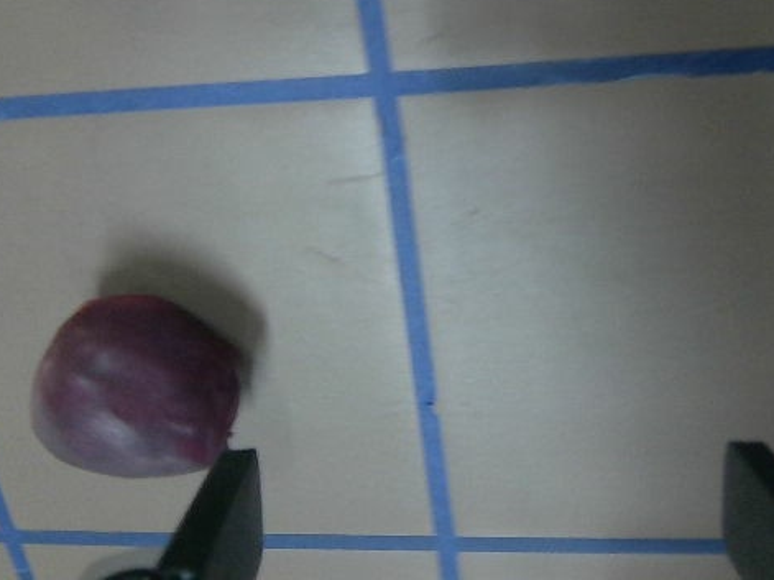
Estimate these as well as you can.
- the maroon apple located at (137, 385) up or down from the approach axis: down
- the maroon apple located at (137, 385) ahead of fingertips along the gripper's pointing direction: 14 cm
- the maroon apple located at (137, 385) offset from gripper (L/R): left: 13 cm
